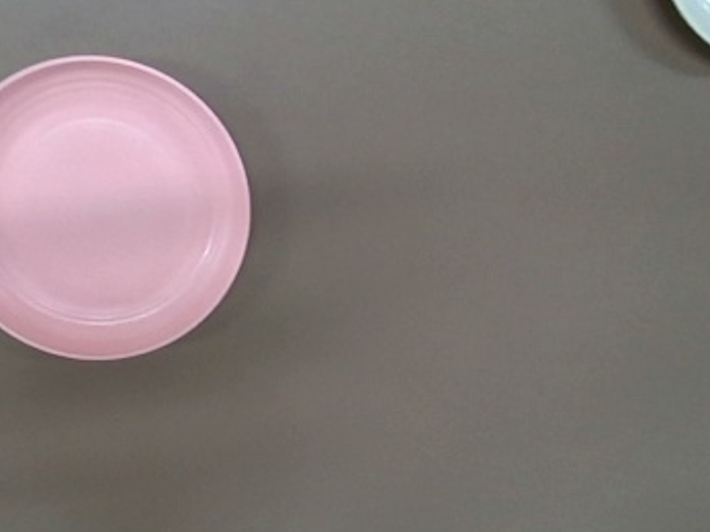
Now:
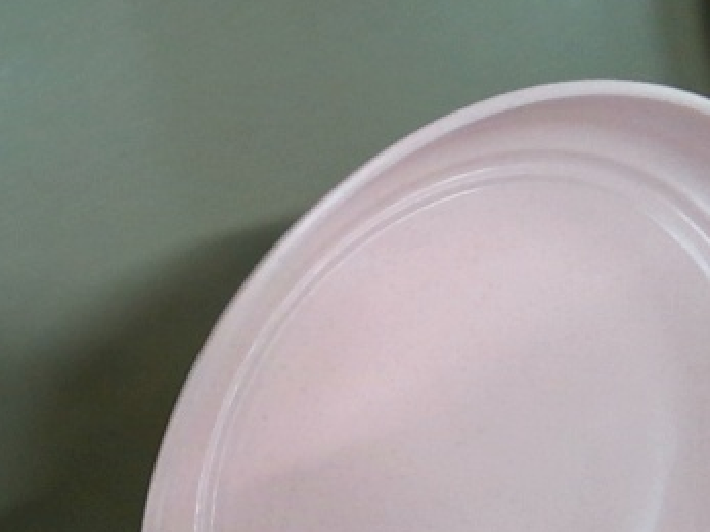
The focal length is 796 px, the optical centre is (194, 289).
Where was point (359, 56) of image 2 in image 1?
out of view
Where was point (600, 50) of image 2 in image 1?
out of view
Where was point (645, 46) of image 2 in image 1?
out of view
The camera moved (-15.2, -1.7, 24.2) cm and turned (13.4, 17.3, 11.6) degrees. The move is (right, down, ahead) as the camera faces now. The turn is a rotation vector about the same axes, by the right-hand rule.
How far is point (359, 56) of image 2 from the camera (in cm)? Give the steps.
Match in image 1: out of view, so can't triangulate
Estimated depth ≈ 27.9 cm
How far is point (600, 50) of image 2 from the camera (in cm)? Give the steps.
Match in image 1: out of view, so can't triangulate
Estimated depth ≈ 32.4 cm
